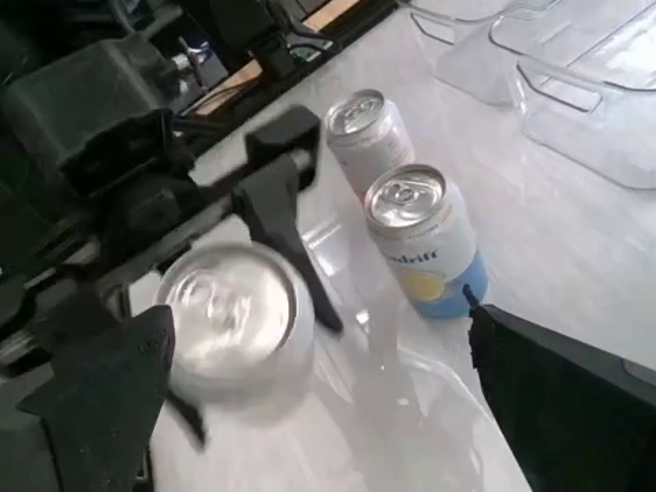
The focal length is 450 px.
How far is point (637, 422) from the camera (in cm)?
6.2
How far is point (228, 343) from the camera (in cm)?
16.3
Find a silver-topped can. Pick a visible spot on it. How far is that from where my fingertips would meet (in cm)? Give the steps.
Where the fingertips would meet: at (327, 323), depth ≈ 10.9 cm
Silver-topped can: at (418, 223), depth ≈ 27.7 cm
Forward = object depth − fingertip depth = 27.7 − 10.9 = 16.8 cm
Right of the fingertips ≈ 7.3 cm
Down from the fingertips ≈ -3.4 cm
Straight-line distance = √(forward² + right² + down²) = √(16.8² + 7.3² + (-3.4)²) = 18.6 cm
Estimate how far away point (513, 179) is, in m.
0.409
